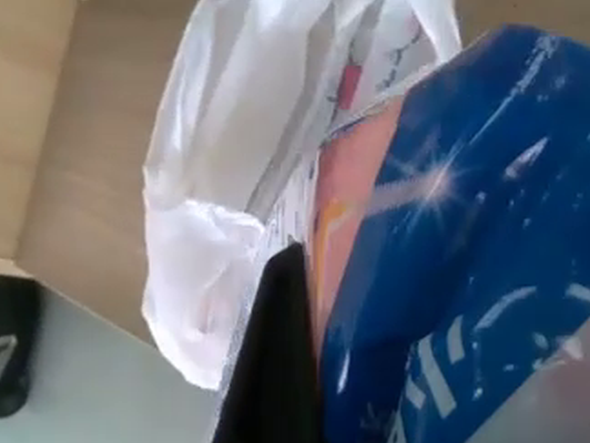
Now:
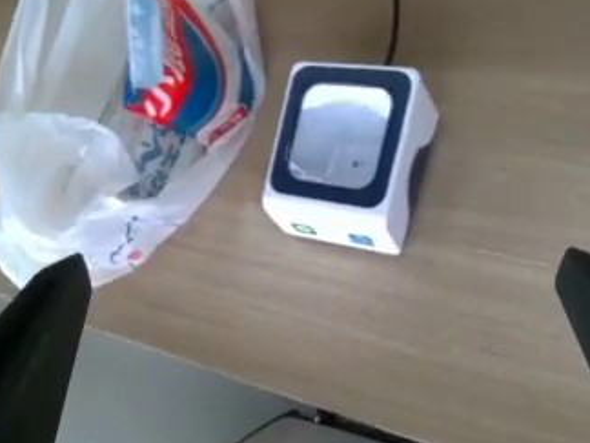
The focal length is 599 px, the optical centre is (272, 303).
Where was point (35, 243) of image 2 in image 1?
[204, 351]
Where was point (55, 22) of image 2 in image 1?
[219, 73]
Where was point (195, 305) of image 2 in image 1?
hidden
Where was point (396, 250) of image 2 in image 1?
out of view
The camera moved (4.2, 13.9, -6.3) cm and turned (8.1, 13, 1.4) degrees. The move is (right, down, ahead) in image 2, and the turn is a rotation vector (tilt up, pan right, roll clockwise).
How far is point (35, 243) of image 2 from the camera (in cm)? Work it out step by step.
Same point in image 1: (204, 351)
Lens distortion: small
Without the rotation = (204, 351) rotated by (-8.1, -13, -1.4) degrees = (59, 447)
Shift in y = 447 - 243 = 204 px
Pixels from centre = 447 - 303 = 144 px
Depth = (focal length × move down - pixels from centre × move ahead) / shift = (599 × 13.9 - 144 × (-6.3)) / 204 = (8326.1 - (-907.2)) / 204 = 9233.3 / 204 = 45.3 cm
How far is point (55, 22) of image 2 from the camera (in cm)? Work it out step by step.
Same point in image 1: (219, 73)
Lens distortion: small
Without the rotation = (219, 73) rotated by (-8.1, -13, -1.4) degrees = (77, 161)
Shift in y = 161 - 22 = 139 px
Pixels from centre = 161 - 303 = -142 px
Depth = (focal length × move down - pixels from centre × move ahead) / shift = (599 × 13.9 - (-142) × (-6.3)) / 139 = (8326.1 - 894.6) / 139 = 7431.5 / 139 = 53.5 cm
